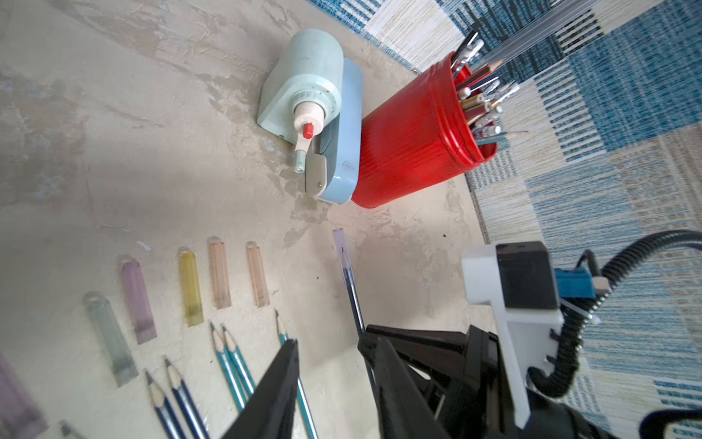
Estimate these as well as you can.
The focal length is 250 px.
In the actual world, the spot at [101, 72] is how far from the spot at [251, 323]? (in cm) 20.3 cm.
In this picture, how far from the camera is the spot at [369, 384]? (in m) 0.251 m.
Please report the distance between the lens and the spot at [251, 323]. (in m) 0.194 m.
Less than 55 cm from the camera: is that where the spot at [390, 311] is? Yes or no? Yes.
